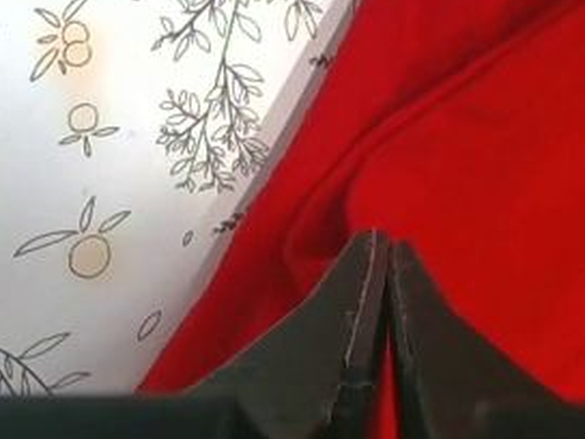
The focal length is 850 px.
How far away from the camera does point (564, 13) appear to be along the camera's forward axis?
0.657 feet

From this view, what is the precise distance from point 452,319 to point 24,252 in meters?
0.097

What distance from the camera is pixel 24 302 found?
171 mm

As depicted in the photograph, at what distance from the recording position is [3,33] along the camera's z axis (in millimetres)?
164

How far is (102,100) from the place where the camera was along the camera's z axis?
172 mm

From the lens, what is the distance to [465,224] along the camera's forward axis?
197 mm

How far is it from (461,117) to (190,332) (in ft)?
0.254

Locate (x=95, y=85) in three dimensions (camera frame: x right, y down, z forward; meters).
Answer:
(-0.039, -0.027, 0.171)

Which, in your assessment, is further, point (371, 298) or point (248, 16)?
point (248, 16)

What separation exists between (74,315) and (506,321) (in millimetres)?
100

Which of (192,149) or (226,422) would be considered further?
(192,149)

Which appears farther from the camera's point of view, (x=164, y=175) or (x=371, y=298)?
(x=164, y=175)

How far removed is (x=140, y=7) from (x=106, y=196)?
0.039 metres

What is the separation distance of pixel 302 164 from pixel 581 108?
7.6 centimetres

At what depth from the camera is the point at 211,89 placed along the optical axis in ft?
0.590

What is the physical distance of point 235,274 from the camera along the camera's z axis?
0.180m

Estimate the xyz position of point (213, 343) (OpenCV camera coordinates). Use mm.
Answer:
(-16, 25, 179)

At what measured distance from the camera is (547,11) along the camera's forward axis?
200mm

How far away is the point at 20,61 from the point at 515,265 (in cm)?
12.0

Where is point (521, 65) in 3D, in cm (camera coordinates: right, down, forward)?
(5.5, -3.7, 19.7)

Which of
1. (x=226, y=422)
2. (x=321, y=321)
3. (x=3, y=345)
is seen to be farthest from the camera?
(x=3, y=345)

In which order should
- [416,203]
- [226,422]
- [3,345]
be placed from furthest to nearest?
[416,203] > [3,345] > [226,422]

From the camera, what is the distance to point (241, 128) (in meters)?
0.183
